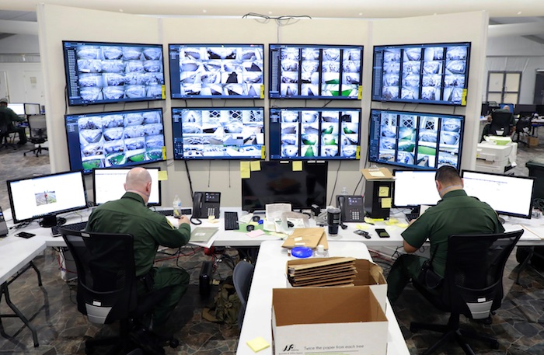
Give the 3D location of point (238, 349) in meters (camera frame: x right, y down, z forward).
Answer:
(-0.15, 0.76, 1.98)

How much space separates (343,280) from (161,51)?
11.4 feet

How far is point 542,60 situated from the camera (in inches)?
585

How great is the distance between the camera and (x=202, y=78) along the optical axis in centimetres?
479

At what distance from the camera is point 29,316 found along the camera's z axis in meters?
3.68

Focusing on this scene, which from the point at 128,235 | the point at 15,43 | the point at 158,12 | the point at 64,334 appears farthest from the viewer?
the point at 15,43

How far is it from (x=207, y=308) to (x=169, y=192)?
1.86 metres

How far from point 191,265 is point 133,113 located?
1.69 m

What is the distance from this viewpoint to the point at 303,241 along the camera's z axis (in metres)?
3.17

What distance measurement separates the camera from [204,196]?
158 inches

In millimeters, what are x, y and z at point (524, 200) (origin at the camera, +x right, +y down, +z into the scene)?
(2082, 185, 3684)

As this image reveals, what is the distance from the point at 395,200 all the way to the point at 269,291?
1.84 m

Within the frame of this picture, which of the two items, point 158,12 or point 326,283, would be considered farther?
point 158,12

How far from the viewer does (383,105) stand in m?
4.93

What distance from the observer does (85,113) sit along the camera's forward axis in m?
4.38

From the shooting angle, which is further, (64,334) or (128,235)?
(64,334)

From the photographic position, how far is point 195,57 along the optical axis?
4.73 metres

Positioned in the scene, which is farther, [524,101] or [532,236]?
[524,101]

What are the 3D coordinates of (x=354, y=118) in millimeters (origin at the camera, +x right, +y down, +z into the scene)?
(916, -654, 4953)

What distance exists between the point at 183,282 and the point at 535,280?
132 inches

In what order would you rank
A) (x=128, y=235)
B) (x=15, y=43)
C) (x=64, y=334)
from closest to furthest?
1. (x=128, y=235)
2. (x=64, y=334)
3. (x=15, y=43)

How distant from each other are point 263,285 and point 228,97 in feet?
8.95

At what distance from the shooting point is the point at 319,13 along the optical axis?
6.16 m
